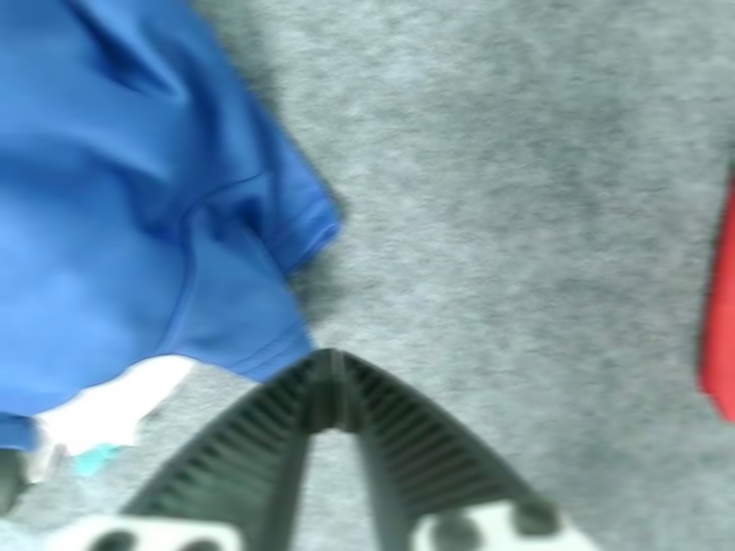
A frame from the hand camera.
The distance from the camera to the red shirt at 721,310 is 0.23 metres.
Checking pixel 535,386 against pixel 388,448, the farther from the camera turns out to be pixel 535,386.
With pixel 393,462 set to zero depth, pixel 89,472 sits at 0.16 metres.
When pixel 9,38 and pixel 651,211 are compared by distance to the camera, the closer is pixel 9,38.
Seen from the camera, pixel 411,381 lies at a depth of 0.25 metres.
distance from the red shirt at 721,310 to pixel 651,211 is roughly 0.05 metres
